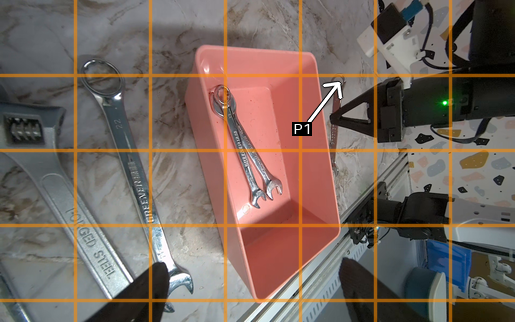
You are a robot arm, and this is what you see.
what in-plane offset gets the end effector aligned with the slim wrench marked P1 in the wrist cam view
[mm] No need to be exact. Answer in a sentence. The alignment correction needed for the slim wrench marked P1 in the gripper frame is 183 mm right and 61 mm up.
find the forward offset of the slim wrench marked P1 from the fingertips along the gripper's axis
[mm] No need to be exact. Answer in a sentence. The gripper's remaining advance to be level with the slim wrench marked P1 is 366 mm.
